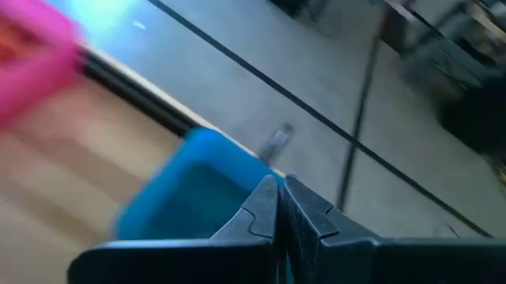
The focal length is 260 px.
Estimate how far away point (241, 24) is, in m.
2.066
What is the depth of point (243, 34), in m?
2.010
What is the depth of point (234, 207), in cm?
28.5
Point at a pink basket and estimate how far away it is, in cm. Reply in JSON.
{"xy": [32, 78], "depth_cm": 21.6}
